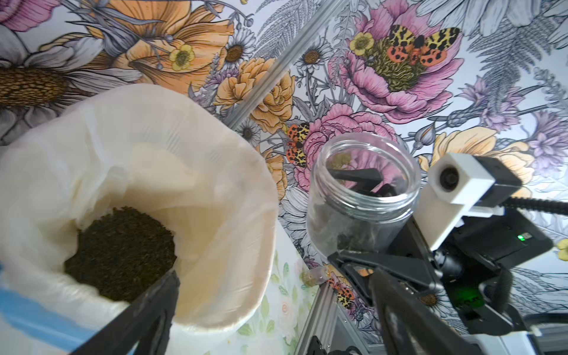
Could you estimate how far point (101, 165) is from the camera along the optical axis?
224 millimetres

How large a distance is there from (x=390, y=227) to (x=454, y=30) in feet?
1.986

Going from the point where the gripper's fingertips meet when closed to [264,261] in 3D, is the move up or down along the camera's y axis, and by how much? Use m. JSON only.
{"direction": "down", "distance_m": 0.056}

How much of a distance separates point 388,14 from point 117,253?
0.822 metres

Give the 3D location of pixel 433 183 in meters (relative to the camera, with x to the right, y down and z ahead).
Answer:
(0.142, 0.010, 0.182)

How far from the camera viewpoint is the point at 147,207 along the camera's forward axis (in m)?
0.436

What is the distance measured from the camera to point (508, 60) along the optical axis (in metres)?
0.465

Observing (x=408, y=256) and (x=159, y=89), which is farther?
(x=159, y=89)

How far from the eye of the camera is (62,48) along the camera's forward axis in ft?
0.977

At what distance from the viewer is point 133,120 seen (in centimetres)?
25.1

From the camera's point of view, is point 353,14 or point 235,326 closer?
point 235,326

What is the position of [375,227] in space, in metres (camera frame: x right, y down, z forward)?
(0.077, 0.041, 0.157)

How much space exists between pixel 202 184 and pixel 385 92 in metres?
0.561

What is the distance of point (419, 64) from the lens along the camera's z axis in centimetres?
53.7

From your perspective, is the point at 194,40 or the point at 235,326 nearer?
the point at 235,326

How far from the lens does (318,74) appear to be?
66.4 cm

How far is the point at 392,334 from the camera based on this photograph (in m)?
0.083

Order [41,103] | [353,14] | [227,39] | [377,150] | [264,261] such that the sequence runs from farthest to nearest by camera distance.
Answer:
[353,14]
[227,39]
[41,103]
[264,261]
[377,150]

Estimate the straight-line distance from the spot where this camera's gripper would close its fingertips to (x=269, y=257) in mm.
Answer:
167

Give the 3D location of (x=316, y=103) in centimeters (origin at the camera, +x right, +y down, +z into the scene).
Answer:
(13.3, -21.9, 68.6)

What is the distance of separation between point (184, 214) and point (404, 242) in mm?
383

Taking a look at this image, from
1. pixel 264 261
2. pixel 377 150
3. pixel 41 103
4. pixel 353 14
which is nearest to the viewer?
pixel 377 150

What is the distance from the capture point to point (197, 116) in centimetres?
31.1

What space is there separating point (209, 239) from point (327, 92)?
55.0 centimetres

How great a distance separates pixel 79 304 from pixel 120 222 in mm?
310

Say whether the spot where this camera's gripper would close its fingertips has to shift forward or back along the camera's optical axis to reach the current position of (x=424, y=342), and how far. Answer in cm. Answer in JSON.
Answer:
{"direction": "back", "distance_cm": 3.0}

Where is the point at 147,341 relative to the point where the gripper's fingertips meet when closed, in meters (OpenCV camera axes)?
(-0.052, 0.013, -0.016)
